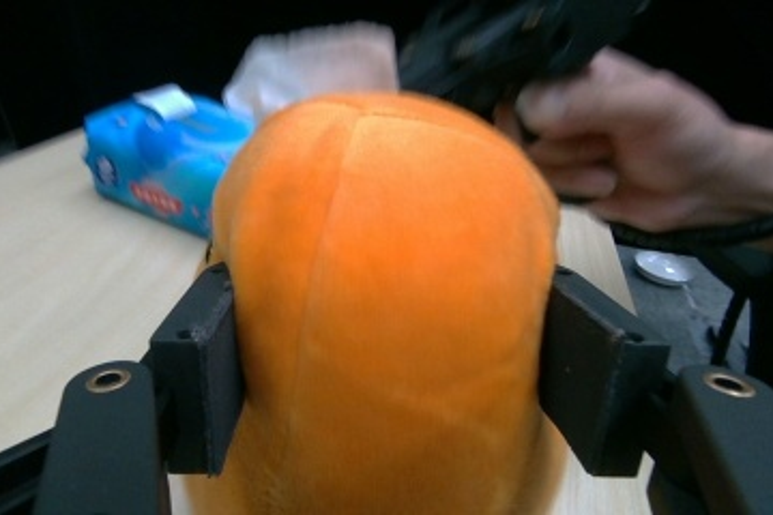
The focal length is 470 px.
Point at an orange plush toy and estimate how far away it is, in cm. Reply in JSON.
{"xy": [385, 209], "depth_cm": 7.4}
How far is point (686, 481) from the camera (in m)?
0.06
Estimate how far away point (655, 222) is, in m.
0.22
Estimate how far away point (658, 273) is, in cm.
140.6
